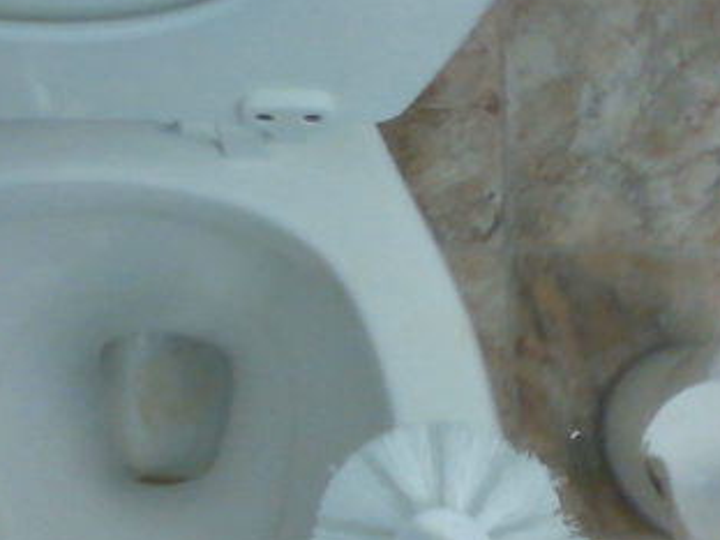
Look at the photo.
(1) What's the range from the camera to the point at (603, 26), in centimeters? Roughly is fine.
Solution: 102 centimeters
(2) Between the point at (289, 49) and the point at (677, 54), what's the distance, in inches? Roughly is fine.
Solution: 22 inches
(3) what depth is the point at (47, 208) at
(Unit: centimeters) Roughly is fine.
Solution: 64 centimeters
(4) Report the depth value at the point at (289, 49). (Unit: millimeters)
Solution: 519 millimeters
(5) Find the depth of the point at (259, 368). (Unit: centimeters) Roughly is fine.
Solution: 78 centimeters
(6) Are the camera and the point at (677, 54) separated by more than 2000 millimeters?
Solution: no
